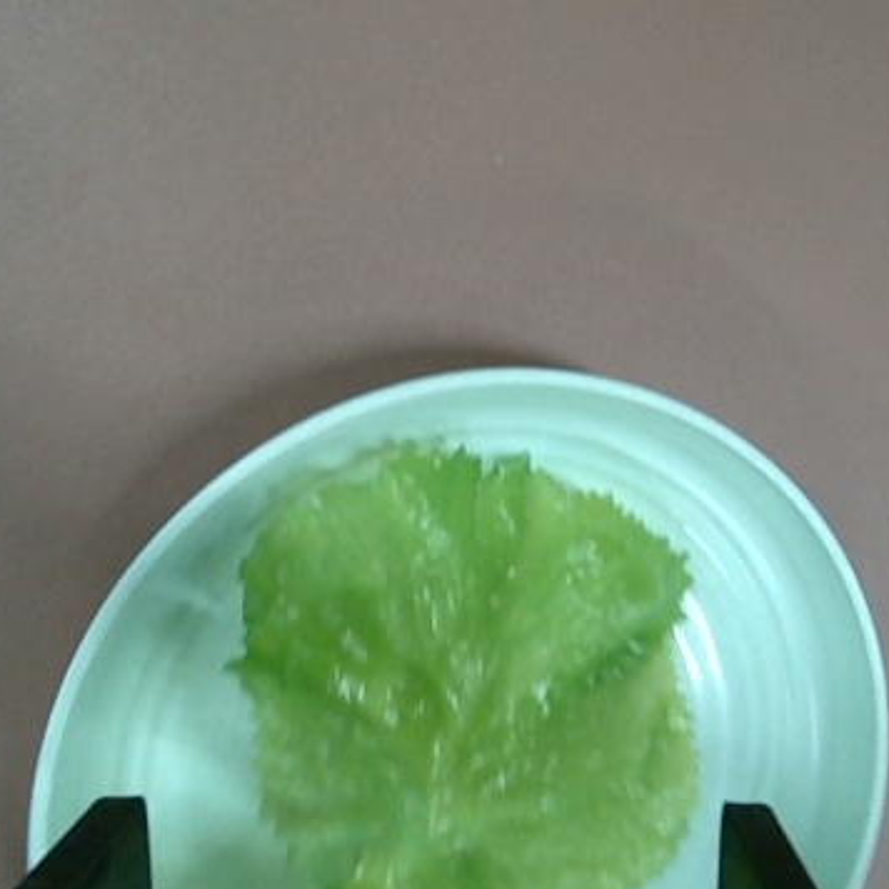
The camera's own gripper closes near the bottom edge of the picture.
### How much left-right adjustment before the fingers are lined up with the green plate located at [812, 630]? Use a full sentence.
Taken left-right from the claw, the green plate located at [812, 630] is located 8.9 cm right.

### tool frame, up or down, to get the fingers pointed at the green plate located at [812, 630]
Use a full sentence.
In gripper coordinates, the vertical direction toward the green plate located at [812, 630] is up.

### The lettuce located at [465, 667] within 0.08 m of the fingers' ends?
Yes.

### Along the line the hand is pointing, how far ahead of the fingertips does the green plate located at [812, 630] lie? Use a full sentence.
Only counting the approach direction, the green plate located at [812, 630] is forward of the fingertip plane by 7.7 cm.

